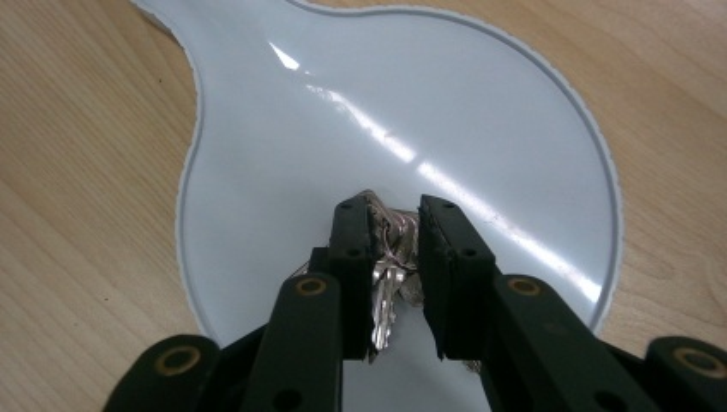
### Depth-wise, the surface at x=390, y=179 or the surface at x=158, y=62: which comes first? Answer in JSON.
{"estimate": "surface at x=390, y=179"}

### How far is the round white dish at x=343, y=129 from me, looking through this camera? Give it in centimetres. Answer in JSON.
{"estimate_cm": 15.1}

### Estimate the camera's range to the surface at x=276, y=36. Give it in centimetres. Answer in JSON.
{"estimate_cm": 15.6}

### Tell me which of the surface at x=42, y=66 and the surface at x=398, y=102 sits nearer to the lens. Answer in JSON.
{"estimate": "surface at x=398, y=102"}

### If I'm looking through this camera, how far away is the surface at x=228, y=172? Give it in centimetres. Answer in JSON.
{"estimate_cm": 15.2}

